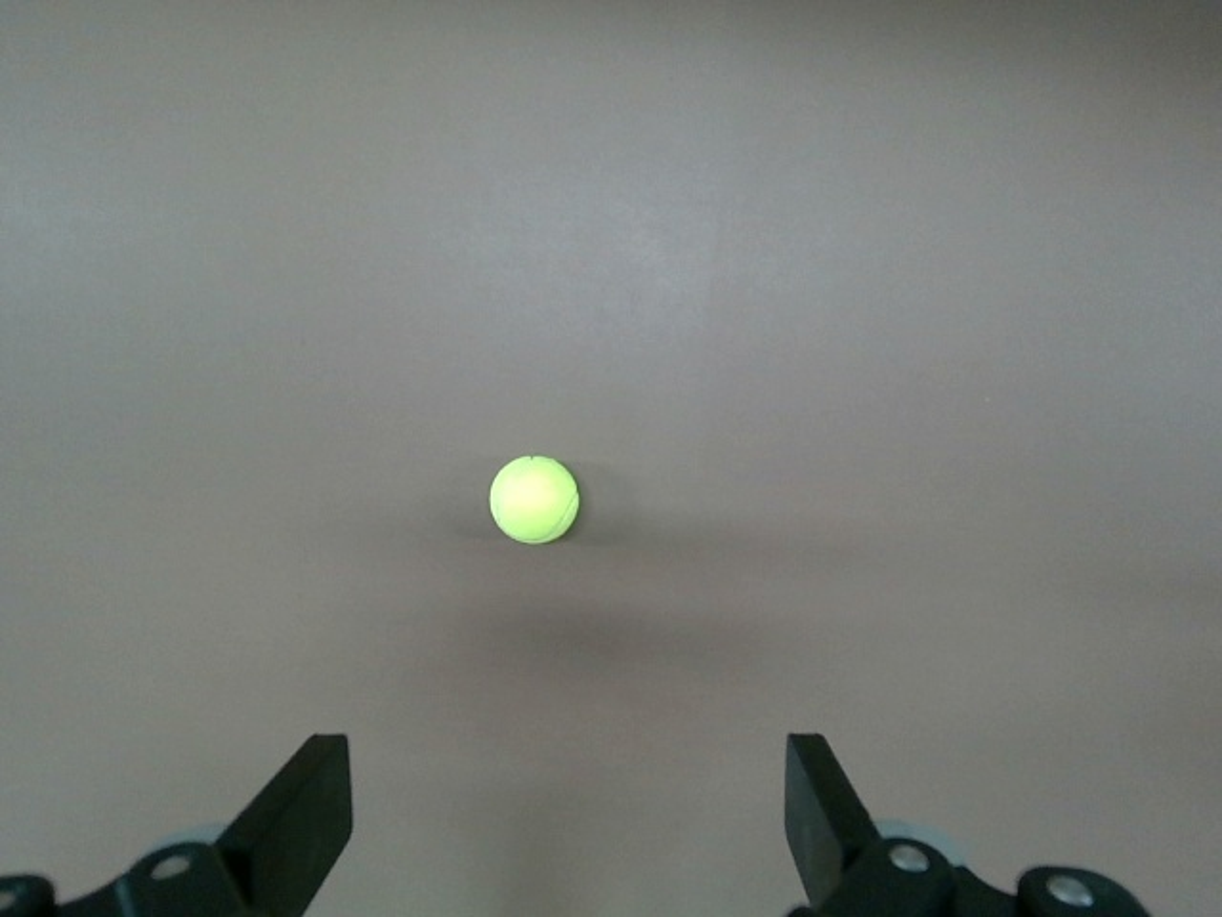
Set the gripper width for the ball: how wide is it? A rough figure will do.
0.07 metres.

Camera-to-ball range? A rough figure will do.
0.53 metres.

